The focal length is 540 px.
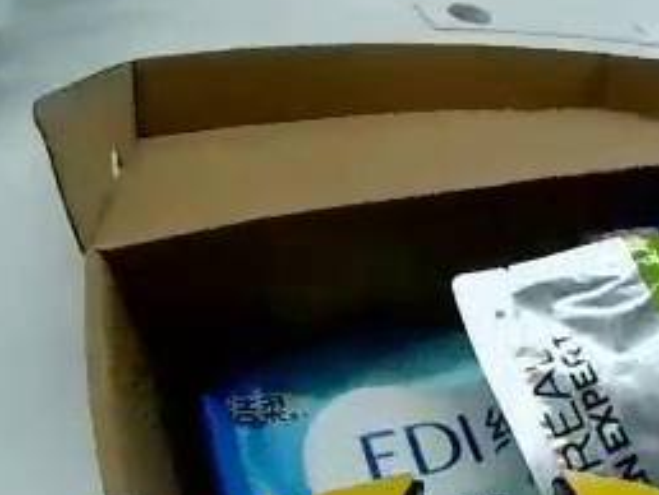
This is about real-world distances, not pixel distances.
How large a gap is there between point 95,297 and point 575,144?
0.19 meters

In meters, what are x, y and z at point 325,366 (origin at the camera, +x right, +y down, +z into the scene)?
(-0.002, 0.039, 0.176)

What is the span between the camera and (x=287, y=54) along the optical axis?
0.26 m

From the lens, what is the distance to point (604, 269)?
0.516 feet

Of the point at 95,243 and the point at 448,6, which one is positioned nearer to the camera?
the point at 95,243

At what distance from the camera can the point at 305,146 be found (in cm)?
21.9

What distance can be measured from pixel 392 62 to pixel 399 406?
0.19m

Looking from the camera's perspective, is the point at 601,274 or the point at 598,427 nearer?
the point at 598,427

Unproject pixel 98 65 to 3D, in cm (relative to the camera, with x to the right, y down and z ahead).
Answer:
(-17.6, -12.6, 35.2)

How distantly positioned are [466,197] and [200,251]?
7.5 cm

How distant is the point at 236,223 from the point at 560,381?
9.6 centimetres

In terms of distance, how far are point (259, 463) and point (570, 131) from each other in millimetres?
203

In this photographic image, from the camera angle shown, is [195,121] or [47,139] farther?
[195,121]

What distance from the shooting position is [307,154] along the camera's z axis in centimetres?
20.8

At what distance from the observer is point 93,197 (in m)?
0.15

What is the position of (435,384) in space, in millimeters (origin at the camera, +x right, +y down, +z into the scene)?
(34, 45, 172)

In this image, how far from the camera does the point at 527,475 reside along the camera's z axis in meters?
0.15

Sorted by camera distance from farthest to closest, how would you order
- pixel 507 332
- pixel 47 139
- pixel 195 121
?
pixel 195 121, pixel 507 332, pixel 47 139

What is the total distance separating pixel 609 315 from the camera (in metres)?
0.15

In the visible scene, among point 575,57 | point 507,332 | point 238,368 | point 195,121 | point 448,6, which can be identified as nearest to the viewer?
point 507,332

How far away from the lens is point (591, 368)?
5.37 inches

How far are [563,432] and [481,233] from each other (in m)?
0.07

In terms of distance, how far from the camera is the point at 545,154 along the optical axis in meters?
0.19
